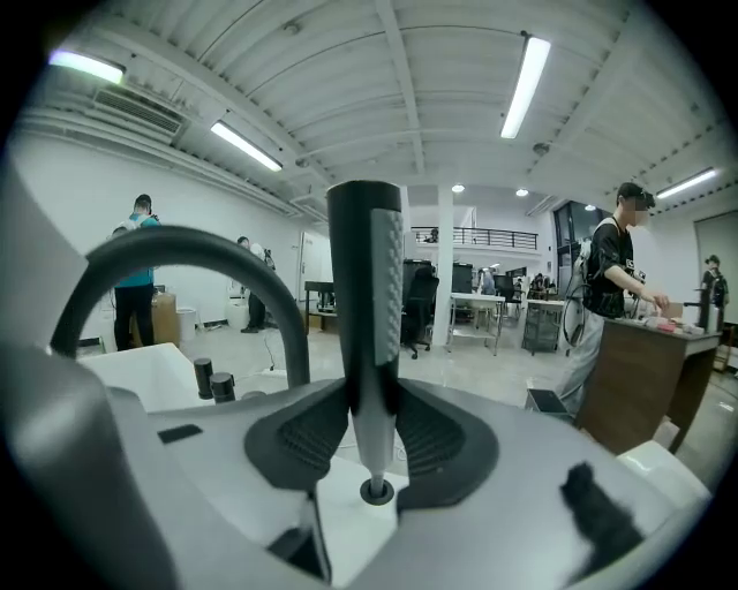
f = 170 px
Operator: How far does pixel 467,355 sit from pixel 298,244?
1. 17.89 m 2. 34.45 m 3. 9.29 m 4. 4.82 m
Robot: 4
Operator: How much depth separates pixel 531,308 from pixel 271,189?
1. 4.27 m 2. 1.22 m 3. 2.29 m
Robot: 2
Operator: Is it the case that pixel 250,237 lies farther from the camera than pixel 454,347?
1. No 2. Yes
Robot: 2
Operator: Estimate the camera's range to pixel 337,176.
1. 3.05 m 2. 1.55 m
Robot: 1
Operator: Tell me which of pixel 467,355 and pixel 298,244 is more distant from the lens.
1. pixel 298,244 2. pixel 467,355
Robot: 1
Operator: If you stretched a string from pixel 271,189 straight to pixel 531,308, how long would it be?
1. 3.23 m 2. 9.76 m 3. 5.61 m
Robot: 3
